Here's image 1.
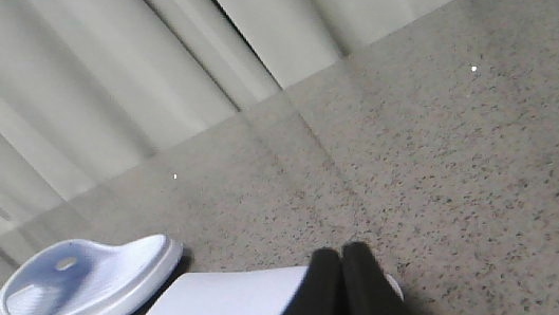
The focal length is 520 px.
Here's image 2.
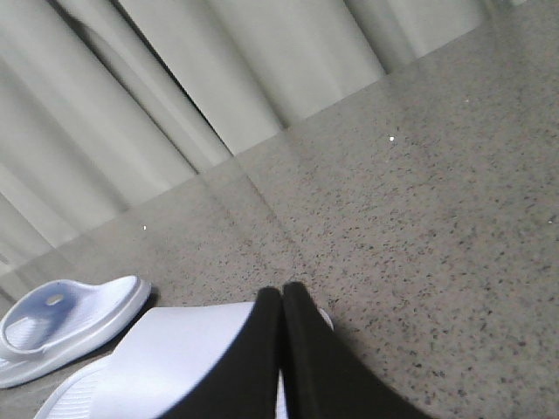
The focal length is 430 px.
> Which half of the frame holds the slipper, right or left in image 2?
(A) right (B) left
(B)
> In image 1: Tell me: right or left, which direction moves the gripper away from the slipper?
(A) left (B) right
(B)
